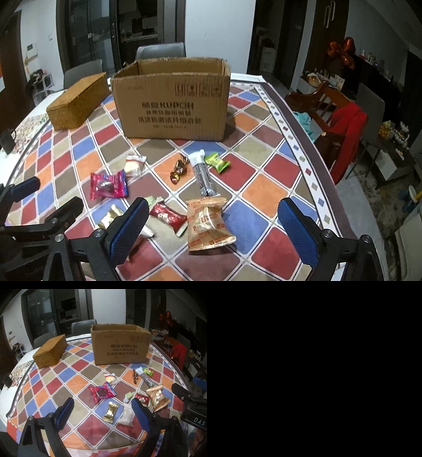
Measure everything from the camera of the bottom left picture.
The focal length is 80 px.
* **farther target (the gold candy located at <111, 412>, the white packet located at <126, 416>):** the gold candy
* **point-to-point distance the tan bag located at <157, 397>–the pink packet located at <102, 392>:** 17.3 cm
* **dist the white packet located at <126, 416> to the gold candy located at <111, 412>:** 4.5 cm
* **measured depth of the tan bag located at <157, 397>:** 19.2 cm
